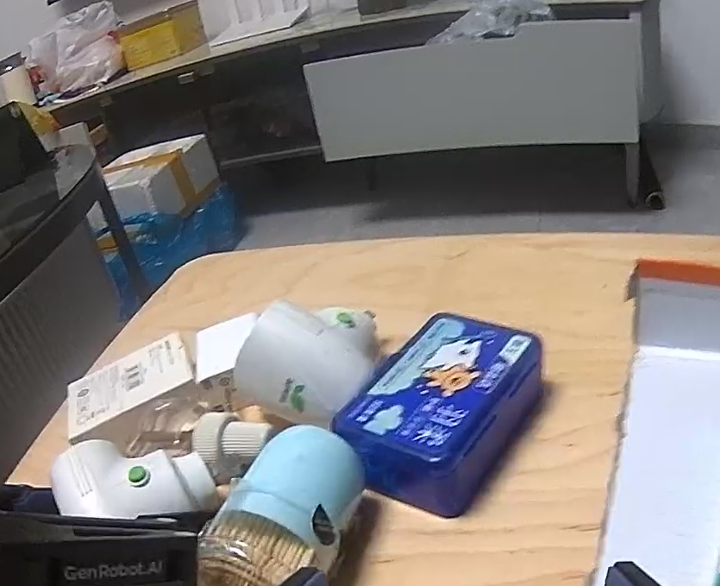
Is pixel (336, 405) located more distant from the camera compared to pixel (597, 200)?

No

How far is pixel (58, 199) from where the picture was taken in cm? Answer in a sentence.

From where the picture was taken, pixel (58, 199) is about 59.9 cm away.

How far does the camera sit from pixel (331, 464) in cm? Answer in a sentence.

The distance from the camera to pixel (331, 464) is 22.7 cm.

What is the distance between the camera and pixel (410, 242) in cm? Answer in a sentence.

The distance from the camera to pixel (410, 242) is 44.0 cm.

